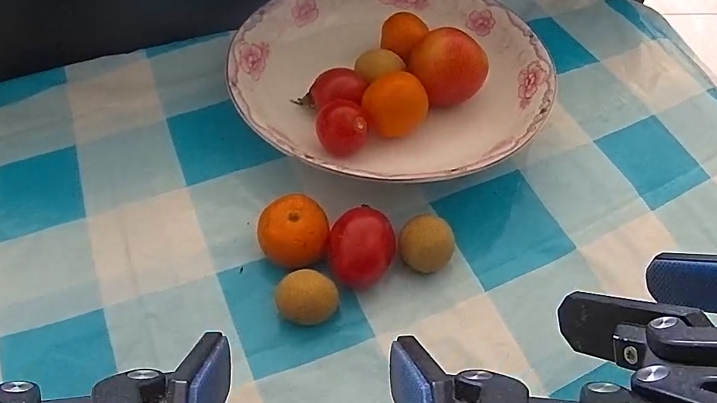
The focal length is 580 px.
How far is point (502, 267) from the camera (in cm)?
26.7
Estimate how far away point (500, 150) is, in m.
0.270
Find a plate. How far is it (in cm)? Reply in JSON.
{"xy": [321, 25], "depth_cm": 36.1}
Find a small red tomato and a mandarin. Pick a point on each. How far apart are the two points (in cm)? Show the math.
Small red tomato: pixel (360, 238), depth ≈ 25.0 cm
Mandarin: pixel (291, 231), depth ≈ 25.5 cm
Gap across the image ≈ 3.0 cm
Depth gap = 25.5 - 25.0 = 0.5 cm
Total distance = sqrt(gap across the image^2 + depth gap^2) = sqrt(3.0^2 + 0.5^2) = 3.0 cm
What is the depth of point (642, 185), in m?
0.289
